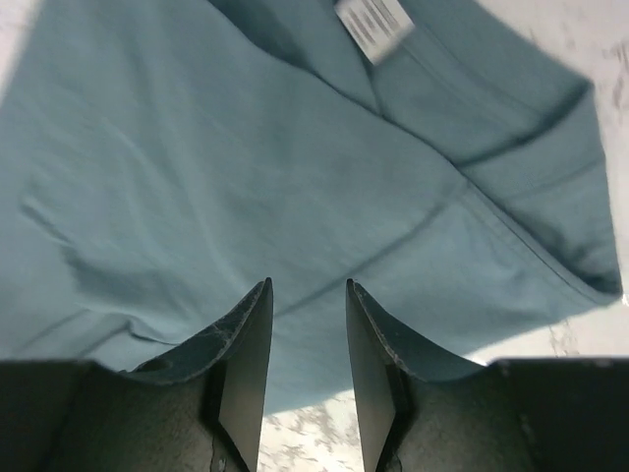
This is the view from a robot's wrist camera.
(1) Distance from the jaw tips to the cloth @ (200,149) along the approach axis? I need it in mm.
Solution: 84 millimetres forward.
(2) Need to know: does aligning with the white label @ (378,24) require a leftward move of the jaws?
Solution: nope
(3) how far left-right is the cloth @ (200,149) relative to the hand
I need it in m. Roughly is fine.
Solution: Roughly 0.06 metres left for the cloth @ (200,149).
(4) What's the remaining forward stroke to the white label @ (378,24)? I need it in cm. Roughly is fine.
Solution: The white label @ (378,24): 8 centimetres.
